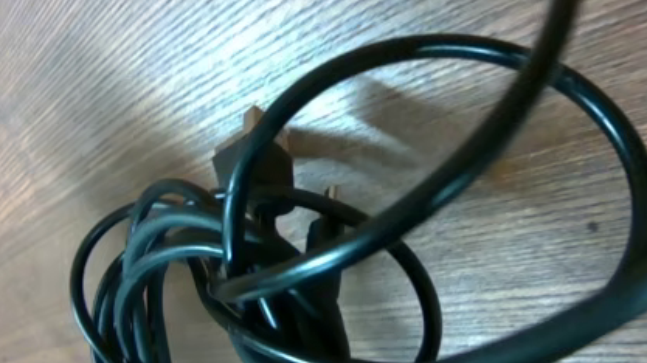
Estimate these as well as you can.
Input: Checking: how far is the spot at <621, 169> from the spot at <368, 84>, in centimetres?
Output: 6.4 cm.
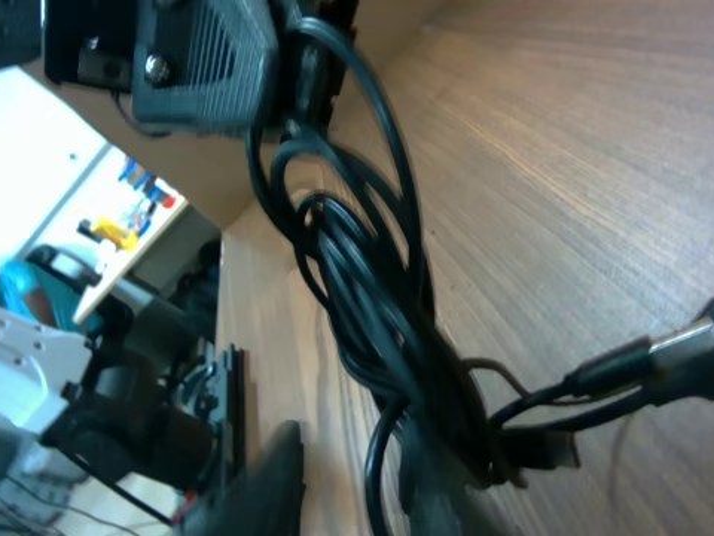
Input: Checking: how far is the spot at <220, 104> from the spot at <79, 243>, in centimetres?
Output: 245.7 cm.
